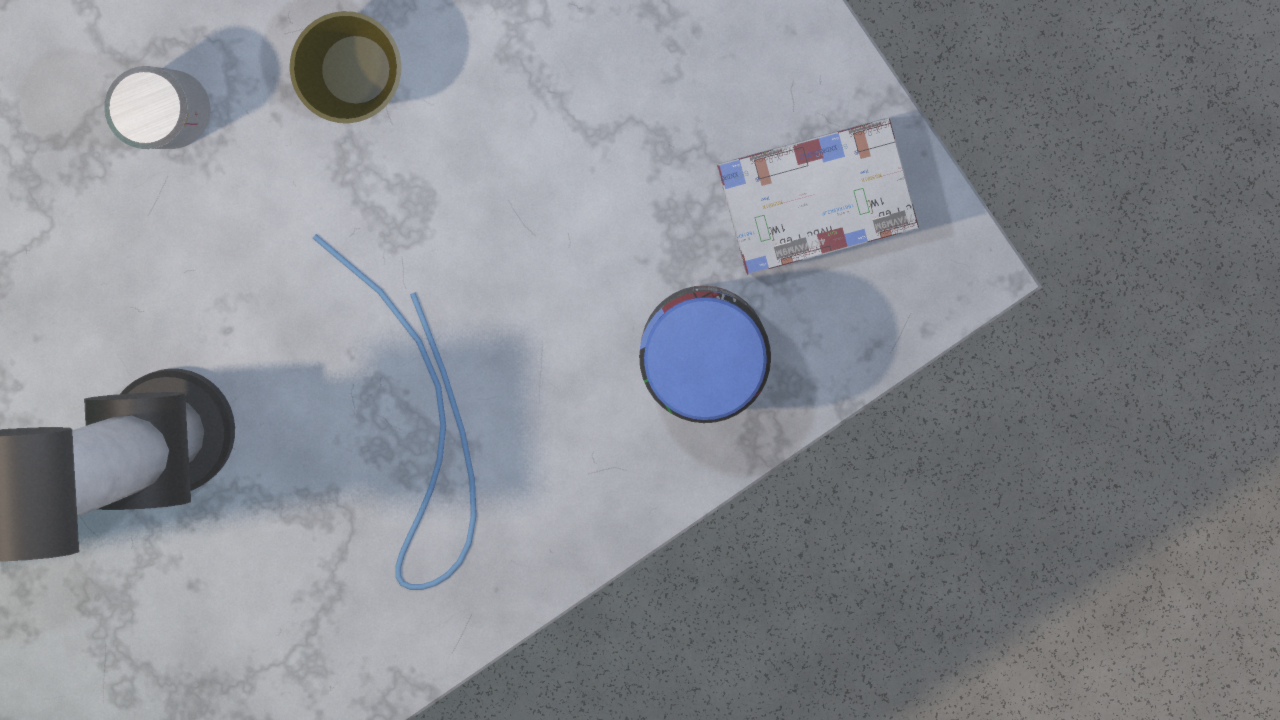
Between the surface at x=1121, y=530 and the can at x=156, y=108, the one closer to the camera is the can at x=156, y=108.
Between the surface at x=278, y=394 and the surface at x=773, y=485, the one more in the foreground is the surface at x=278, y=394.
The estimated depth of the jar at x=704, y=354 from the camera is 2.49 m.
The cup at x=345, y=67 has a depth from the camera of 2.61 m.
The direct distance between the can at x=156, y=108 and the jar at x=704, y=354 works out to 0.38 m.
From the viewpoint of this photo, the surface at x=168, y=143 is 2.50 m away.
